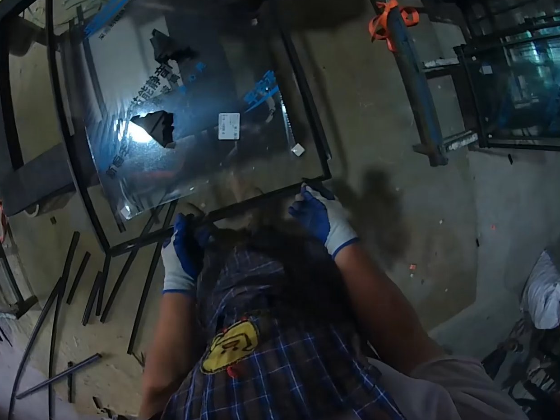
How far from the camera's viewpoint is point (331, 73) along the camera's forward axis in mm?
1209

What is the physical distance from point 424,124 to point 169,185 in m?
1.20

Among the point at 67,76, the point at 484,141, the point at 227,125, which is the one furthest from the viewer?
the point at 484,141

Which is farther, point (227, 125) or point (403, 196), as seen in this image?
point (403, 196)

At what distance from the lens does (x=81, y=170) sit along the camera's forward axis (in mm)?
491

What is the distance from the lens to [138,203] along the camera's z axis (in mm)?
948

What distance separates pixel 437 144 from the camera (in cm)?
110.1

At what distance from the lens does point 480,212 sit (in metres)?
1.58

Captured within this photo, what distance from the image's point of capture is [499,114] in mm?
1162

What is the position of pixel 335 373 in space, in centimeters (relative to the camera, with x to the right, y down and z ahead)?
(4.7, 13.7, 20.0)

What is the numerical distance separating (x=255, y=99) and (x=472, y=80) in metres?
1.23

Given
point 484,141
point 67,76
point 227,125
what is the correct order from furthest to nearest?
1. point 484,141
2. point 67,76
3. point 227,125

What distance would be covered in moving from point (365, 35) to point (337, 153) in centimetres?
67.5

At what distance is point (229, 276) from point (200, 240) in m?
0.10

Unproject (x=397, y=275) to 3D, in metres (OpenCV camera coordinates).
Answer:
(0.671, 0.371, 1.455)

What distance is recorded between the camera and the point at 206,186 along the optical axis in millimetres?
1184

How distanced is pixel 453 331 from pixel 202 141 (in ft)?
7.50

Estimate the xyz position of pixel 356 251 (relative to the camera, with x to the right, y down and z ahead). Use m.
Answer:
(0.141, 0.076, 0.493)

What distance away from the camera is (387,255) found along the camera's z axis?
142.1 cm

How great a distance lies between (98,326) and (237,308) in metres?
1.43

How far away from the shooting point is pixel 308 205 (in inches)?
21.79
